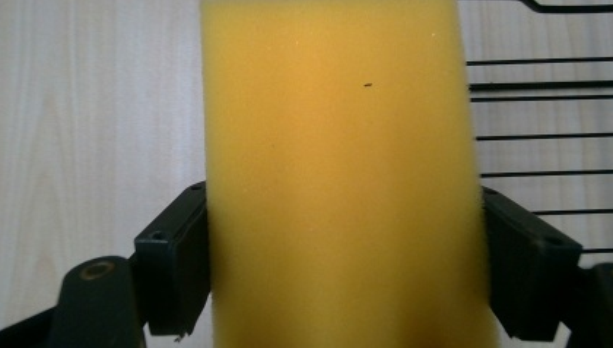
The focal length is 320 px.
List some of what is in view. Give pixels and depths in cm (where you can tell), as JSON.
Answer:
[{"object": "sponge", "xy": [340, 167], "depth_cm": 6.7}, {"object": "rack wires", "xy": [537, 136]}]

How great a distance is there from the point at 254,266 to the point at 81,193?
15.0cm

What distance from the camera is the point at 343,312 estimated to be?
0.220ft

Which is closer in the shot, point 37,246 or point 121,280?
point 121,280

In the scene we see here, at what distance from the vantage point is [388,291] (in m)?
0.07

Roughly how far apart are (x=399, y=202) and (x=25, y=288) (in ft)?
0.66

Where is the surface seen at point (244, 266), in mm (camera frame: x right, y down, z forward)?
(-14, 21, 71)

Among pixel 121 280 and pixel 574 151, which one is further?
pixel 574 151

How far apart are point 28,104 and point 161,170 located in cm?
8.3

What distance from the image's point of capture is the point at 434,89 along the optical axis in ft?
0.23

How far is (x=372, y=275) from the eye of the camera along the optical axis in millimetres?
67

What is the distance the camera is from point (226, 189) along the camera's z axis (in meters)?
0.07

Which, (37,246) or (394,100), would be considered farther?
(37,246)

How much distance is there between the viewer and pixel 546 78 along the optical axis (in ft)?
0.59

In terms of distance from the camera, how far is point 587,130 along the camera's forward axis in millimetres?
179

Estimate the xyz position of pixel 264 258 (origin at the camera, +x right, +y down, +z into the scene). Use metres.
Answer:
(-0.009, 0.018, 0.069)

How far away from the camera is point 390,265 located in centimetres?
6.7

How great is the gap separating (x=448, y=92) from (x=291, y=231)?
47 millimetres
